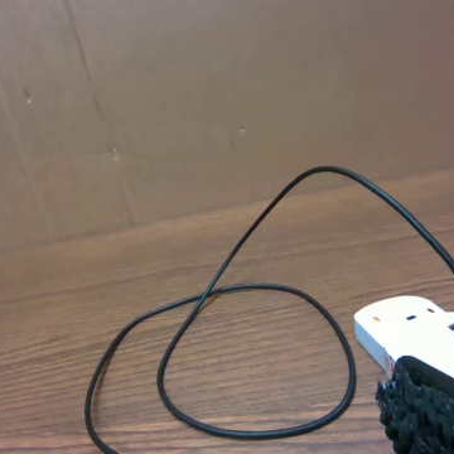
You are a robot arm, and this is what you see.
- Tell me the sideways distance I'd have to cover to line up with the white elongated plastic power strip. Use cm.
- 15.5 cm to the right.
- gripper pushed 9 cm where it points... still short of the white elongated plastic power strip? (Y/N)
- Y.
